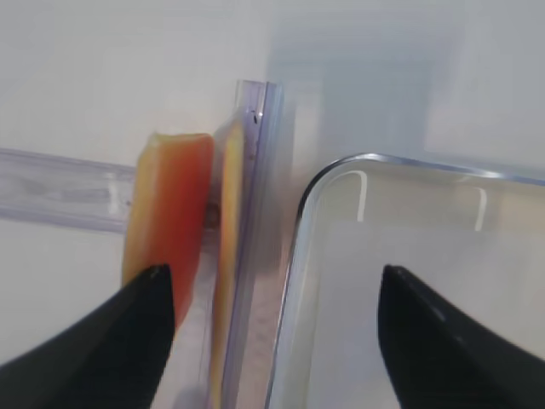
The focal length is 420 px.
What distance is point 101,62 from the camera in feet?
0.661

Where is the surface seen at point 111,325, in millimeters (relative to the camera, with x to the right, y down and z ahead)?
(-33, 28, 84)

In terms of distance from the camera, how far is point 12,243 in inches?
8.57

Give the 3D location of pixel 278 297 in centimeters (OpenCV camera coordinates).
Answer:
(0.2, 6.0, 22.2)

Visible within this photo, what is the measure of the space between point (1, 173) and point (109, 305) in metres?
0.158

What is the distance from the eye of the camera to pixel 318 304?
0.739ft

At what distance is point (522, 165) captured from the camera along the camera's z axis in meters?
0.208

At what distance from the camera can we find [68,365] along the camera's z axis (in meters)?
0.070

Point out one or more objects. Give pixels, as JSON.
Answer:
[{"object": "paler slice", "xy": [226, 256]}, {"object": "orange slice", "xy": [166, 214]}]

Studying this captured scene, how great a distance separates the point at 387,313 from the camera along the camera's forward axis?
0.112 metres

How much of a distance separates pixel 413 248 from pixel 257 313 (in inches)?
3.51

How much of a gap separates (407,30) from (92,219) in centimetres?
18.1

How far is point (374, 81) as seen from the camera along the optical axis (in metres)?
0.202

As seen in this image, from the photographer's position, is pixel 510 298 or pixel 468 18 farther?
pixel 510 298

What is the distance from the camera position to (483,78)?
7.90 inches

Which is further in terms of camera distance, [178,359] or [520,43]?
[178,359]

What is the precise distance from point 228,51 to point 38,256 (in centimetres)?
14.4
